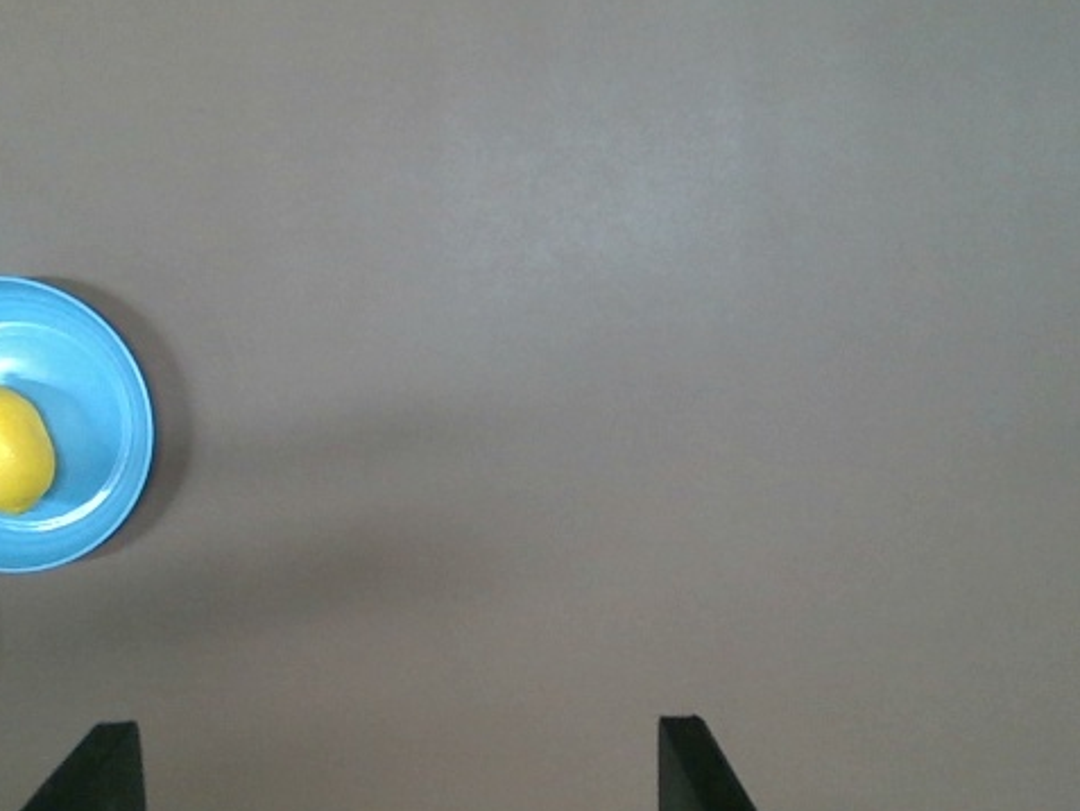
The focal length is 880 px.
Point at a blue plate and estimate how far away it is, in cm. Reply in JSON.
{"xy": [19, 334], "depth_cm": 58.7}
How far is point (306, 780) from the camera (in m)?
0.632
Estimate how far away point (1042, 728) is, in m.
0.626
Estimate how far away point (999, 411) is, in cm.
59.8
